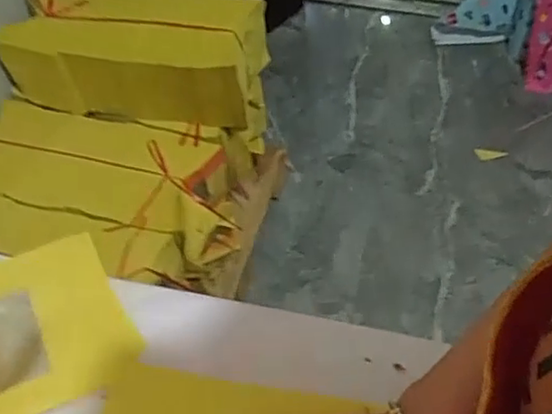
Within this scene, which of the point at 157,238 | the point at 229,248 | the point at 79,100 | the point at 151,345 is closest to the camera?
the point at 151,345

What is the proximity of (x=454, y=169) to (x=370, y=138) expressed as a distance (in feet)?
0.880

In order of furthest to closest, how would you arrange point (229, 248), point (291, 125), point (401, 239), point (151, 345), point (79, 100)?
point (291, 125) → point (401, 239) → point (229, 248) → point (79, 100) → point (151, 345)

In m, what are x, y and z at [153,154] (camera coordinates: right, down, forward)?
(-0.244, -0.105, 1.288)

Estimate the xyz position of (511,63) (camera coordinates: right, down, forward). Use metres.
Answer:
(0.788, -0.478, 2.059)

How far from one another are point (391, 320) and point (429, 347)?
1.067 m

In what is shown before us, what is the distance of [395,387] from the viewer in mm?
502

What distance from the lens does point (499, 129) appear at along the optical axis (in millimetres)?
1906

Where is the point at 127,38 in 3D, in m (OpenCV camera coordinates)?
(-0.292, -0.333, 1.263)

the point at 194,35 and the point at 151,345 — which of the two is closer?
the point at 151,345

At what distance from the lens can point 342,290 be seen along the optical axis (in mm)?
1594

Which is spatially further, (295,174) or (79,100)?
(295,174)

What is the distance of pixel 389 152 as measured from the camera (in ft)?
6.183

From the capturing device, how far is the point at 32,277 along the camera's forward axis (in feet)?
1.888

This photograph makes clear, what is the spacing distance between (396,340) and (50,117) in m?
1.092

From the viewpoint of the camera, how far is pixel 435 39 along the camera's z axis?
221.4 cm

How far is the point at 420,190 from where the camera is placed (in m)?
1.789

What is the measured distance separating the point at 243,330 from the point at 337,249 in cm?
113.7

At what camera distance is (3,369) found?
0.541 m

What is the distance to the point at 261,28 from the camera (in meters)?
1.372

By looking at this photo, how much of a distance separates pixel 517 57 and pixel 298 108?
29.95 inches

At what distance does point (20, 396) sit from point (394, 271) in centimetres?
122.0

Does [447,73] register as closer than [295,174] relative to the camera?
No
